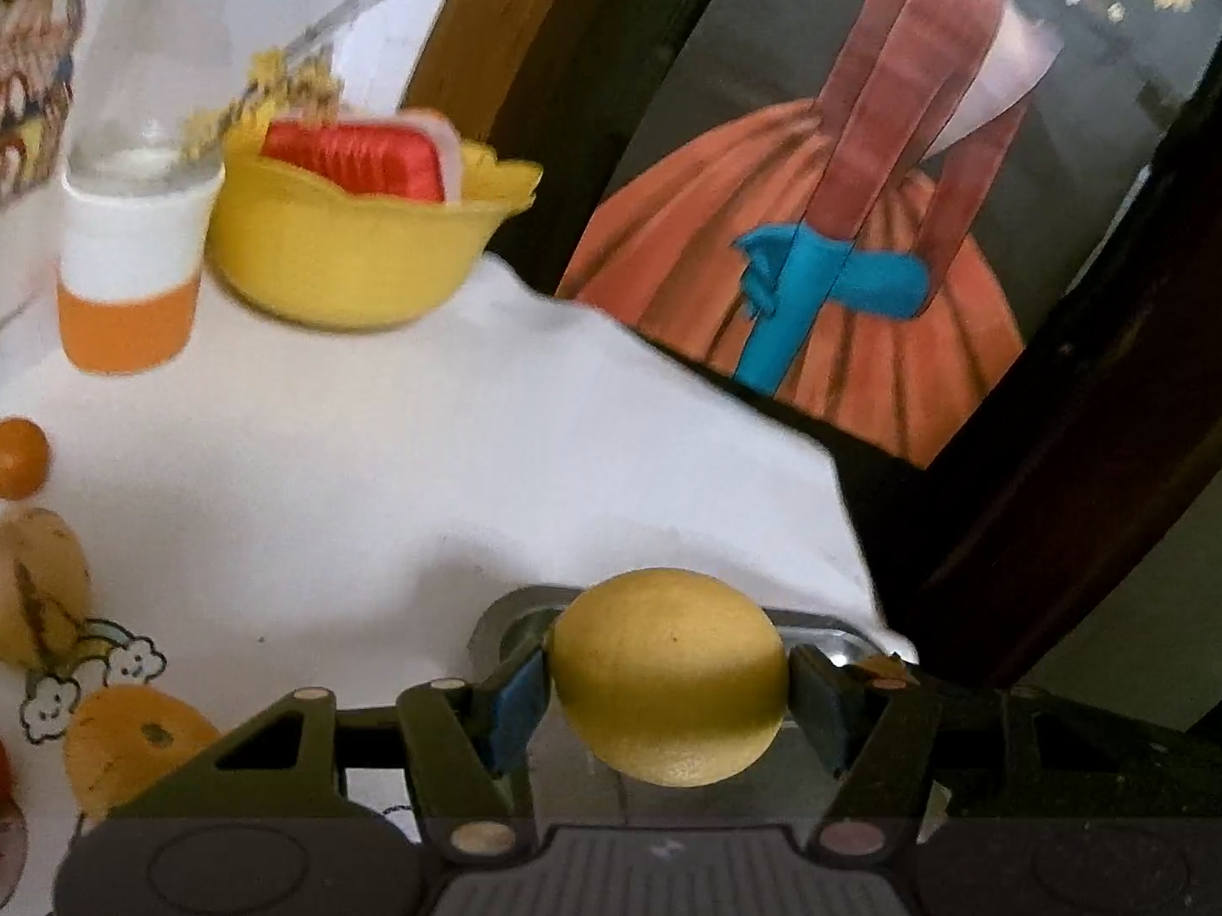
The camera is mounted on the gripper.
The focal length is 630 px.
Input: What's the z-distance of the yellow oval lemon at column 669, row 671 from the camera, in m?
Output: From where the picture was taken, the yellow oval lemon at column 669, row 671 is about 0.129 m away.
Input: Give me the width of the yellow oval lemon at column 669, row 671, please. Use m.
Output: To fit around the yellow oval lemon at column 669, row 671, the fingers should spread 0.052 m.
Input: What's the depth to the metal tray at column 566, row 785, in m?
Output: The metal tray at column 566, row 785 lies at roughly 0.192 m from the camera.
